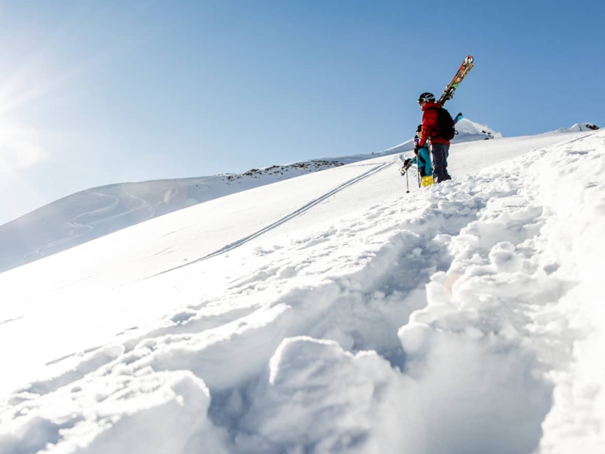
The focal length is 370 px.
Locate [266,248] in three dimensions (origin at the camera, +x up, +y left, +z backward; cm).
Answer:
(-25, 43, -424)

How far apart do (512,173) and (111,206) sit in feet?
72.1

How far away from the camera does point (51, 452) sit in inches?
48.7

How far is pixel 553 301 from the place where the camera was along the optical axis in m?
1.85

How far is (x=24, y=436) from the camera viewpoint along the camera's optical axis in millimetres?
1334

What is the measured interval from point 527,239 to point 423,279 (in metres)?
0.74

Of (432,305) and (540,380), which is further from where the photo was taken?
(432,305)

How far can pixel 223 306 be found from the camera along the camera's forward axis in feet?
7.79

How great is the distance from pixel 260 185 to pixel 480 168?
1665 centimetres

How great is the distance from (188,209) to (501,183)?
445 inches

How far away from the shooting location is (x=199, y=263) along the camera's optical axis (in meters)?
4.76

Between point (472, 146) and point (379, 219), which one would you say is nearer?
point (379, 219)

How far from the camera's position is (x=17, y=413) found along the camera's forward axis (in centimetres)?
149

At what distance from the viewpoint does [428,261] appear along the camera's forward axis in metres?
2.68

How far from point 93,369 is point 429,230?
2.70 meters

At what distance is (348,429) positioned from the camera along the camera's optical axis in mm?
1405

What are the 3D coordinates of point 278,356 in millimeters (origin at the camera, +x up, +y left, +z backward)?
(-584, 115, -1668)

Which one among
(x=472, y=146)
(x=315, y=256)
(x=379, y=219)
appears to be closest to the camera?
(x=315, y=256)

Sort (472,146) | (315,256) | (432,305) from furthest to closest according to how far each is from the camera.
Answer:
(472,146)
(315,256)
(432,305)

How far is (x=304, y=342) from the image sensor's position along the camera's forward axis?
170 centimetres

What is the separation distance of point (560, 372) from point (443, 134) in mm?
5656

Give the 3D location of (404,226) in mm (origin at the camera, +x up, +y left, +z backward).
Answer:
(2, -873, -3367)

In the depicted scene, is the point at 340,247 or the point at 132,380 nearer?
the point at 132,380
